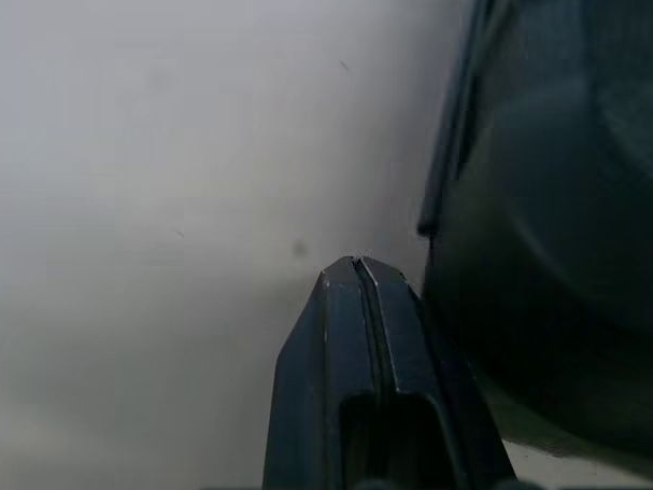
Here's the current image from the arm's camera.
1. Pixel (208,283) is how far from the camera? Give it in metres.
About 0.104m.
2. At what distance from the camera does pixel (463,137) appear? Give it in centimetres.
About 8.9cm.
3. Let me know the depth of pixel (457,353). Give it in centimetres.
About 6.6cm.
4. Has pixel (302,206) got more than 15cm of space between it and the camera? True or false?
False.
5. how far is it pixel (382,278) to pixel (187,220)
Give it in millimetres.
About 56mm.
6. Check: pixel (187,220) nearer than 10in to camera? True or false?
True.
